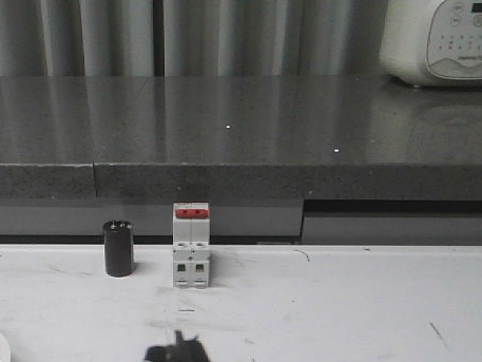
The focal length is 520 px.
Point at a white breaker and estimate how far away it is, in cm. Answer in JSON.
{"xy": [191, 246], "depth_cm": 48.9}
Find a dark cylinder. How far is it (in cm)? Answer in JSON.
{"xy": [116, 248], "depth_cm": 51.1}
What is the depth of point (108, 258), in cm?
51.9
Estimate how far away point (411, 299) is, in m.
0.482
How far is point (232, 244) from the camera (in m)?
0.601
